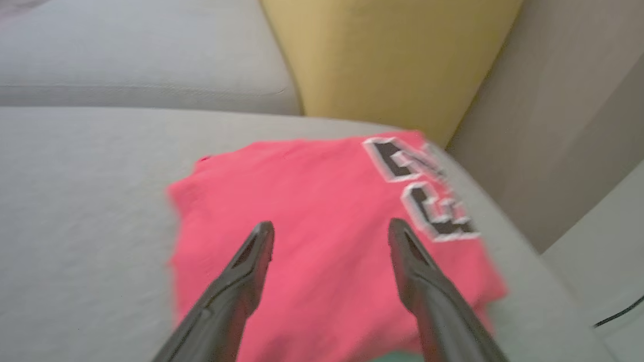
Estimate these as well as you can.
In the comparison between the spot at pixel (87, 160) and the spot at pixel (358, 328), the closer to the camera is the spot at pixel (358, 328).
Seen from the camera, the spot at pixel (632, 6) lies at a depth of 35 cm.
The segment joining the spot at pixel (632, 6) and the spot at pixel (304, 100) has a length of 48 cm.
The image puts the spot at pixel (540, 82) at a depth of 46 cm.
